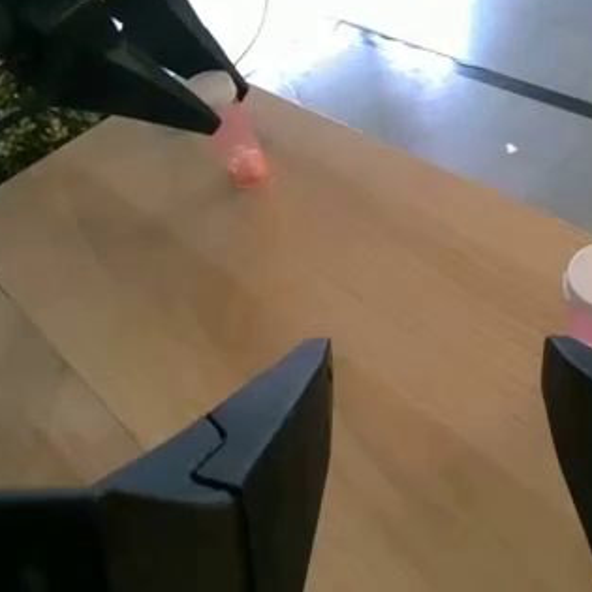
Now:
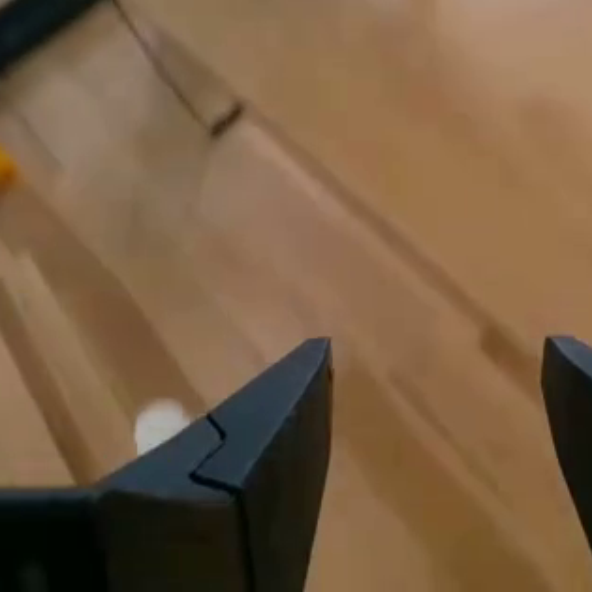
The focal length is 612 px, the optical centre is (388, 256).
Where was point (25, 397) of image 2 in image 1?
out of view
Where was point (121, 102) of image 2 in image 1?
out of view
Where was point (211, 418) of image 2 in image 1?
on the gripper
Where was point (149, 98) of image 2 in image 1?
[10, 315]
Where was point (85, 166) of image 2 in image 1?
out of view
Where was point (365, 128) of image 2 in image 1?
[180, 389]
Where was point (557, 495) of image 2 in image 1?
out of view
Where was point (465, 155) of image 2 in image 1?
hidden
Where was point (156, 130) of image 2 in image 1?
[14, 349]
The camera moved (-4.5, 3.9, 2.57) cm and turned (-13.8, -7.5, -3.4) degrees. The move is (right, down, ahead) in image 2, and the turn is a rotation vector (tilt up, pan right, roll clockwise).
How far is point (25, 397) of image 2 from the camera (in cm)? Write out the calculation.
Match in image 1: out of view, so can't triangulate
Depth ~ 39.5 cm
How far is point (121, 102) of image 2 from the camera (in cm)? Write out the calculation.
Match in image 1: out of view, so can't triangulate
Depth ~ 51.9 cm
